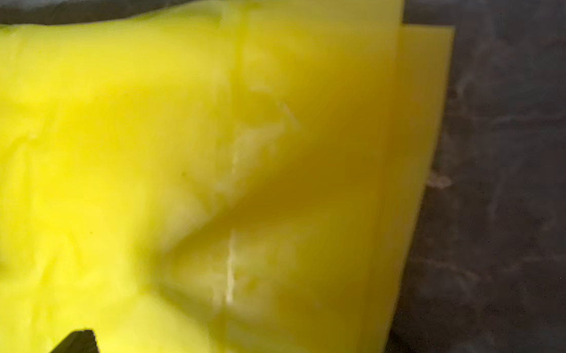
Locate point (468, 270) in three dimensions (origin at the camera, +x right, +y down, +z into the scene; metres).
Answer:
(0.044, 0.021, 0.094)

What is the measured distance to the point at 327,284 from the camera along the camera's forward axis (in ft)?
0.312

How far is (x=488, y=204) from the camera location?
9.0cm

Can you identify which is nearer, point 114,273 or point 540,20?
point 540,20

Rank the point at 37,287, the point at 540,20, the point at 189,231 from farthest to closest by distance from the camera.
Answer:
1. the point at 37,287
2. the point at 189,231
3. the point at 540,20

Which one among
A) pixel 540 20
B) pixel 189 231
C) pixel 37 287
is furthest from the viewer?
pixel 37 287

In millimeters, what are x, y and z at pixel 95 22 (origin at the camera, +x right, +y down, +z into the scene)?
(-70, -54, 114)

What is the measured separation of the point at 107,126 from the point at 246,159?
52 mm

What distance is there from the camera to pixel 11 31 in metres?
0.118

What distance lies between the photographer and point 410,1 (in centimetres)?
8.6

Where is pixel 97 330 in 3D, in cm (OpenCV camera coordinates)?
(-7.2, 5.6, 12.5)

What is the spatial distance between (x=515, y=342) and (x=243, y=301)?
0.067 m

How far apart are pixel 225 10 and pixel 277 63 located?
22 mm

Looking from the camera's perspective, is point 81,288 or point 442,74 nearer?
point 442,74

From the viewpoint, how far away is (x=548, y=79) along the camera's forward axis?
0.082 metres

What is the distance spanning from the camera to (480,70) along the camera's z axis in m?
0.085

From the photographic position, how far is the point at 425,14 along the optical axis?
0.282ft

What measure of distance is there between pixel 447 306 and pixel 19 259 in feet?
0.523

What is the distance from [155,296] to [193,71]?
0.235 feet

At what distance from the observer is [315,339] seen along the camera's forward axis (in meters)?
0.097

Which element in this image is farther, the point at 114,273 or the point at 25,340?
the point at 25,340

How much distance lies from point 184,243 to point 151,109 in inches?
1.62

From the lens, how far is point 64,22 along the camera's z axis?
0.119 meters
